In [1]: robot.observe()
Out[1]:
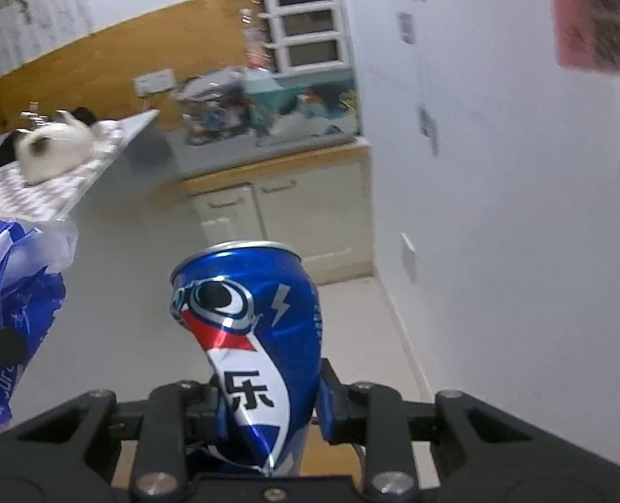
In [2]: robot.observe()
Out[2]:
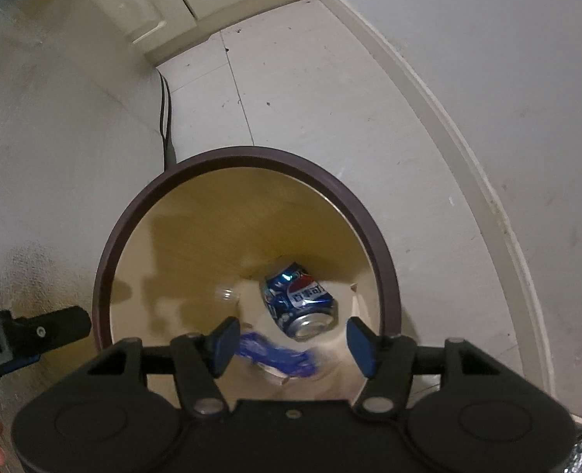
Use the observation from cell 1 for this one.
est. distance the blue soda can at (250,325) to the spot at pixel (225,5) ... 170.6cm
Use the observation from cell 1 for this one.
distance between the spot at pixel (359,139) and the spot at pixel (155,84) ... 94.8cm
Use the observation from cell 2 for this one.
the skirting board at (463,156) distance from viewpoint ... 38.1cm
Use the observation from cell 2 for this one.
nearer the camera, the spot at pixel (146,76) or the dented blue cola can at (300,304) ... the dented blue cola can at (300,304)
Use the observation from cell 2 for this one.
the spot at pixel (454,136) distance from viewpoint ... 38.8cm
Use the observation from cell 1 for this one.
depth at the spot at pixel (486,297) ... 58.1cm
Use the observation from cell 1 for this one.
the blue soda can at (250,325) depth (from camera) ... 11.0cm
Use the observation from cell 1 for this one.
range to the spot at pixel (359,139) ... 121.6cm
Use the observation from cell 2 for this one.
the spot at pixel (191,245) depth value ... 29.1cm
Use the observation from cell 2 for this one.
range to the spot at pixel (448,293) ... 38.9cm
